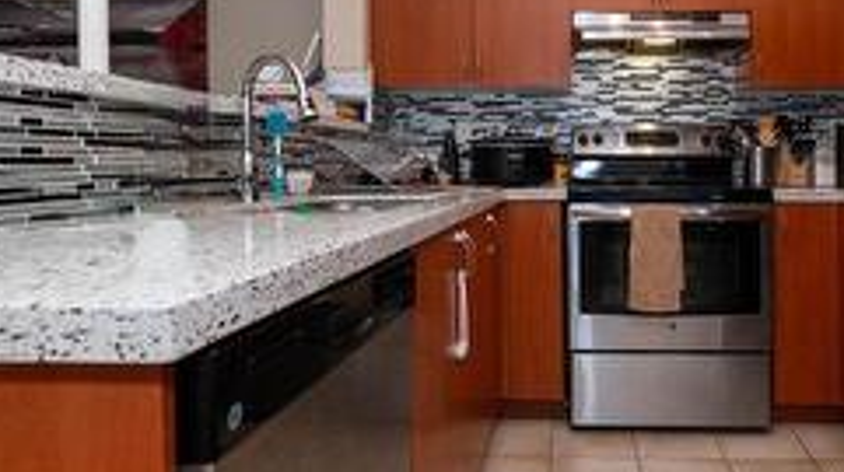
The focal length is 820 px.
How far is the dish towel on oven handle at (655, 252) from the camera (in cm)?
289.1
